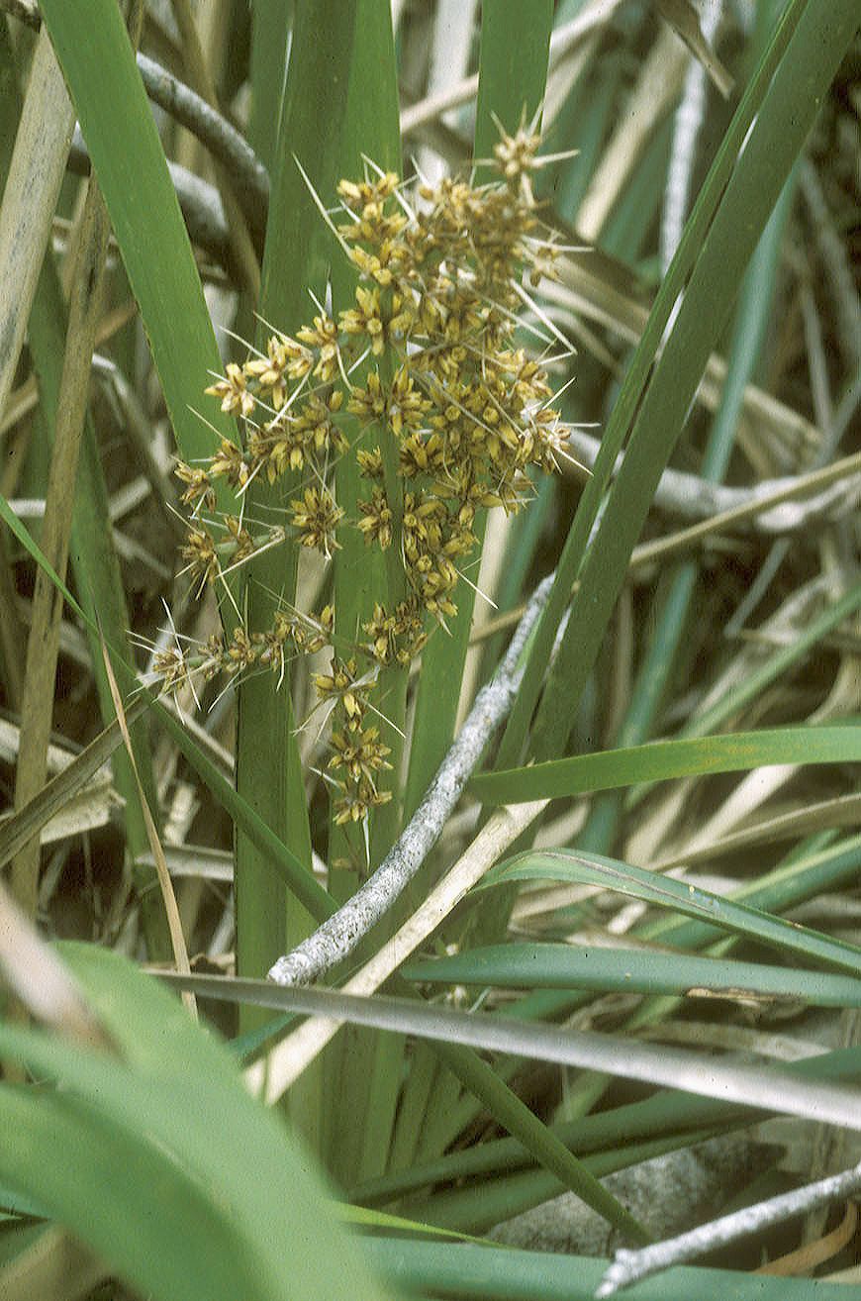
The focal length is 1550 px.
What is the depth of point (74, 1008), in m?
0.206
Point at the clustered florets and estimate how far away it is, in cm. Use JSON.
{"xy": [396, 427], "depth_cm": 26.9}
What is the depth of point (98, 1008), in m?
0.206
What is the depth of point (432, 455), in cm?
27.8
